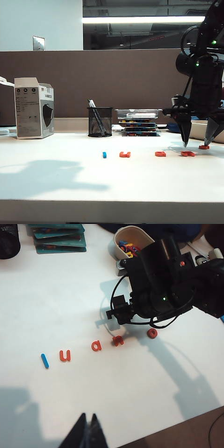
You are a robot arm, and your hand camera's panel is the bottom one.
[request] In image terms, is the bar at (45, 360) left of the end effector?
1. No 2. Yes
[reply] 2
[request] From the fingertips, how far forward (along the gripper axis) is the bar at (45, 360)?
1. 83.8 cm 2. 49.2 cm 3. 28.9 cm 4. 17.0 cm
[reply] 3
